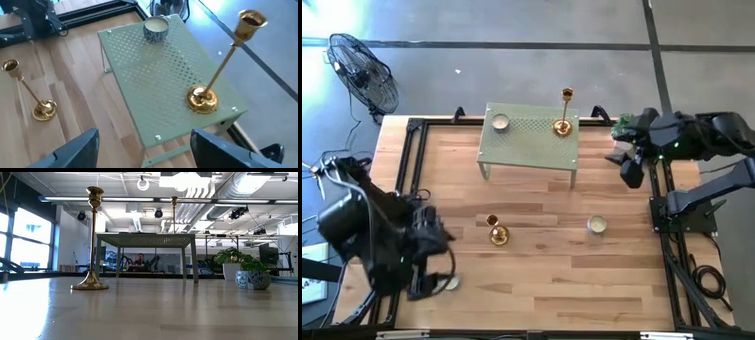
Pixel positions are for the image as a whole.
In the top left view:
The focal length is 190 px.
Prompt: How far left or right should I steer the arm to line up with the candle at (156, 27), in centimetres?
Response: 5.0 centimetres right or so.

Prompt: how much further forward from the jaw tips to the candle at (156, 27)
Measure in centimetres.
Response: It's 38.8 centimetres.

